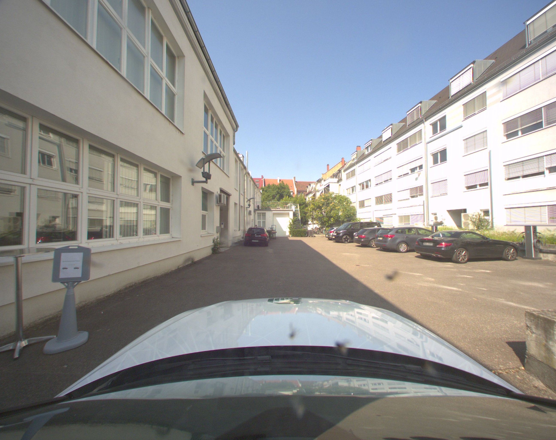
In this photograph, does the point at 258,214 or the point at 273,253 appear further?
the point at 258,214

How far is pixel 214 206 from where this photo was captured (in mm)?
10856

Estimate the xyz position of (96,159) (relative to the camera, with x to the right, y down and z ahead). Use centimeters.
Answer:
(-413, -130, 464)

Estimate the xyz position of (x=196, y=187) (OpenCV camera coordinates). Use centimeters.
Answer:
(-350, -127, 852)

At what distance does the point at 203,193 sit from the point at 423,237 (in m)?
10.9

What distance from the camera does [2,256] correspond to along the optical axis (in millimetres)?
2504

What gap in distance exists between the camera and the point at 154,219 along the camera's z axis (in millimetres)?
6427

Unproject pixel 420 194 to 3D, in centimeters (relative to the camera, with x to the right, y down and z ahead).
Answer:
(1537, -270, 2310)

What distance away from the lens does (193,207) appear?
8163mm

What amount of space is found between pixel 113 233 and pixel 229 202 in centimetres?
931

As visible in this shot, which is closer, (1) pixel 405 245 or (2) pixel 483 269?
(2) pixel 483 269

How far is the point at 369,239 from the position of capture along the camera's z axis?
14582 millimetres

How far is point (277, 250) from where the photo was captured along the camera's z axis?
13.0 metres

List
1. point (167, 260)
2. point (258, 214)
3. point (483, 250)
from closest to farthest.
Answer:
point (167, 260)
point (483, 250)
point (258, 214)

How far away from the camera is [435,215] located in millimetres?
20337

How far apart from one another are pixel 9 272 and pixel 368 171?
36.6 metres

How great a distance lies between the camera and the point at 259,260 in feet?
28.9

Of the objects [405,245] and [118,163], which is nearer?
[118,163]

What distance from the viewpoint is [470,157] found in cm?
1750

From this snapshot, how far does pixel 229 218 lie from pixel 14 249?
11.1 metres

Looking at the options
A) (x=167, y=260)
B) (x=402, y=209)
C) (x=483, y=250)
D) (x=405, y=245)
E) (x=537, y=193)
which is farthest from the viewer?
(x=402, y=209)

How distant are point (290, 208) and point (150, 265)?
102 ft

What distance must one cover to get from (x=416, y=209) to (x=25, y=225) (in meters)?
27.8
